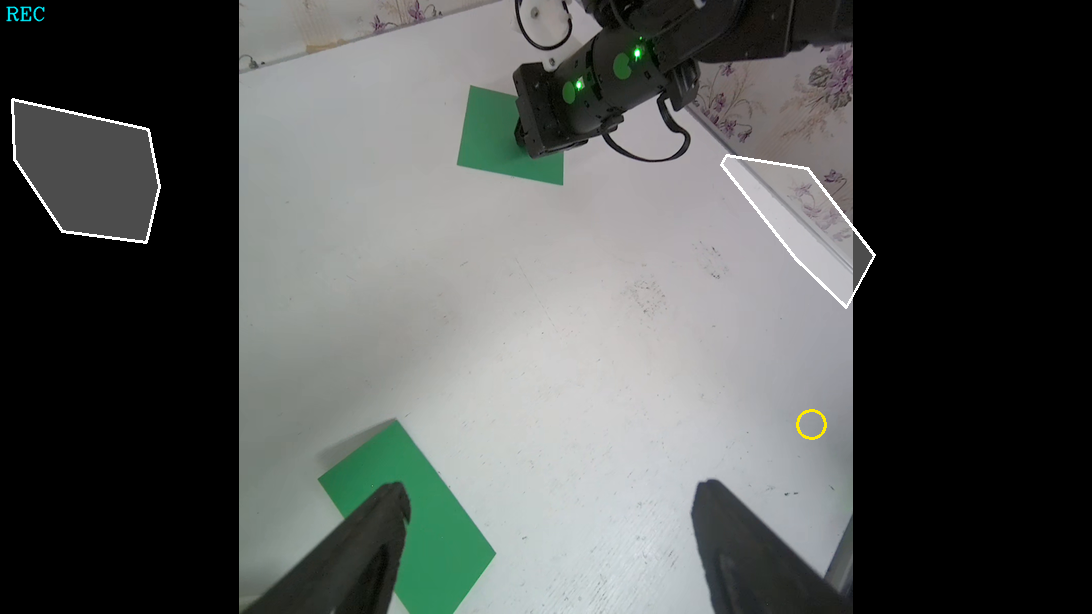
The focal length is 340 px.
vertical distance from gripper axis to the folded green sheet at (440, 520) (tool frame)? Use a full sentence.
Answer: The up/down move of the end effector in its own frame that lines it up with the folded green sheet at (440, 520) is 6 inches down.
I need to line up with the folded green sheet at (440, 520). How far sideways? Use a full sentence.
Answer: To line the gripper up with the folded green sheet at (440, 520), it needs to move 3 inches to the left.
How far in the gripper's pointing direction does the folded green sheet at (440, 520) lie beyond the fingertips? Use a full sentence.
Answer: The axial distance from the jaws to the folded green sheet at (440, 520) is 4 inches.
